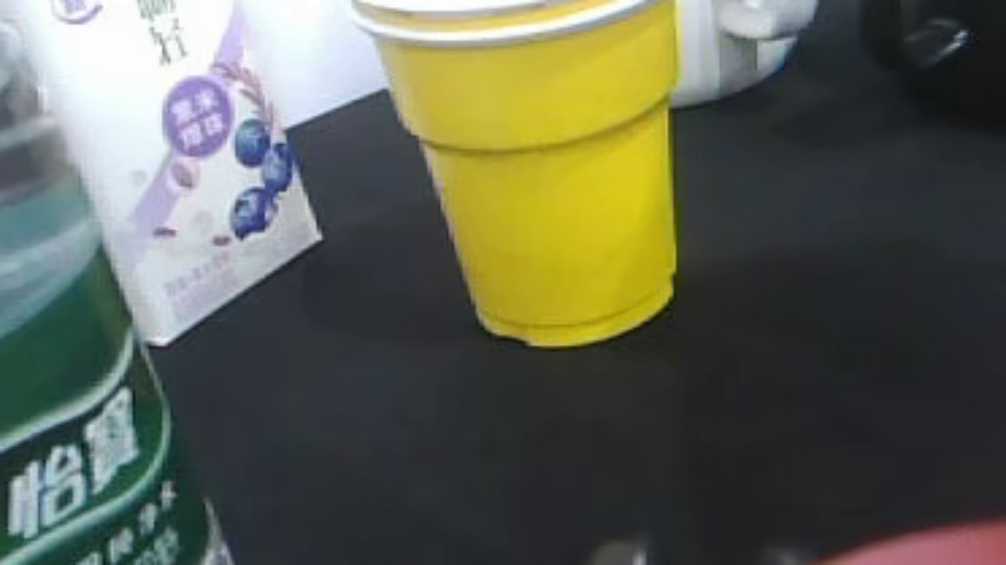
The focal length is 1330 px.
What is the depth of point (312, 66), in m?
0.426
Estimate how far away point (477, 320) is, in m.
0.306
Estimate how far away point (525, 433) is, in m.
0.265
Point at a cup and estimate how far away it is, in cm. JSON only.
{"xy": [517, 12], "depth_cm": 24.9}
